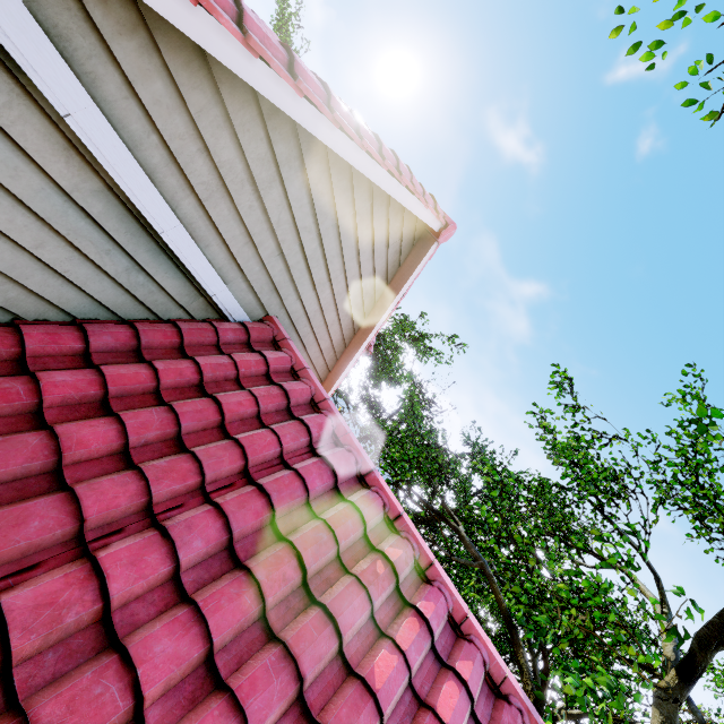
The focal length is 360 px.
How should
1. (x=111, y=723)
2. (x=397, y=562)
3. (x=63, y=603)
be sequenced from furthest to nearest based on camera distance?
(x=397, y=562)
(x=63, y=603)
(x=111, y=723)

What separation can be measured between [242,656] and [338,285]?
4.34 metres

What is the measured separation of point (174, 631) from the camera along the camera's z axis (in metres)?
2.26

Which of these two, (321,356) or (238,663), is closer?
(238,663)

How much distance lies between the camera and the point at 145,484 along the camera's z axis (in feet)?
8.89

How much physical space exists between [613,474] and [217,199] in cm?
886

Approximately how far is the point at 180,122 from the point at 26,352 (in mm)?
2135

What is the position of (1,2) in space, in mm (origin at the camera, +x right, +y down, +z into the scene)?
(-1689, -1684, 1697)

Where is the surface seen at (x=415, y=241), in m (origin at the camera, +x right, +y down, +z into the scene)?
(0.84, -1.89, 5.67)

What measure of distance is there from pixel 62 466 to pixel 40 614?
918 millimetres

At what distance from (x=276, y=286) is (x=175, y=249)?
144 centimetres

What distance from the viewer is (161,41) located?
2156 mm

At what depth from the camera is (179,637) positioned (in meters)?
2.25

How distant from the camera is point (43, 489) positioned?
242 centimetres

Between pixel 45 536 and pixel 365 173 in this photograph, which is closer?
pixel 45 536

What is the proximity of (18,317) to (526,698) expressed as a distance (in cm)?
571

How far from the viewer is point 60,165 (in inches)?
93.0

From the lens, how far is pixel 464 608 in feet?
12.1

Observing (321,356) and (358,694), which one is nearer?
(358,694)

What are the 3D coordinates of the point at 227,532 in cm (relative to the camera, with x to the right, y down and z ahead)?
(-105, 134, 285)

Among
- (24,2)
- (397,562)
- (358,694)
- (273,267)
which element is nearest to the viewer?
(24,2)

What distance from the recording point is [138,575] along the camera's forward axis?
2338mm

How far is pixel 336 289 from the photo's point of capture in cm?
544
